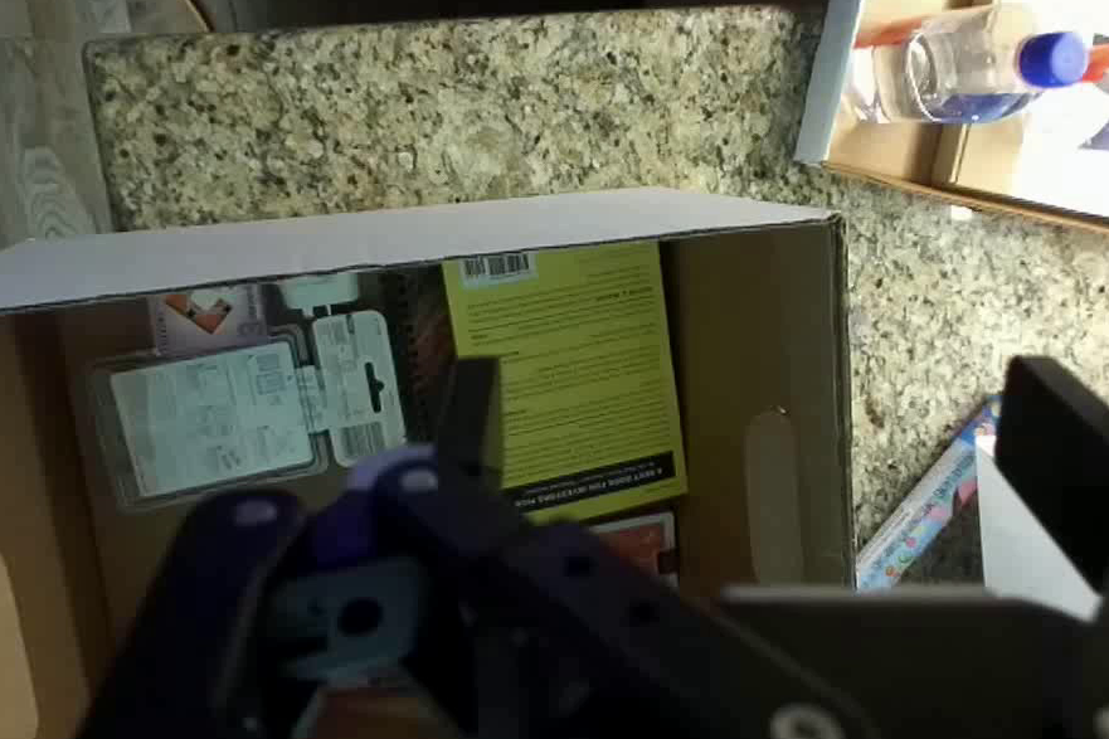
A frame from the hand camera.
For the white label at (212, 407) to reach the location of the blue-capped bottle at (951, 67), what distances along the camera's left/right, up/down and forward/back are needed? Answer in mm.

Right: 449 mm; up: 205 mm; back: 19 mm

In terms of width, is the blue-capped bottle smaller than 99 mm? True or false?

True

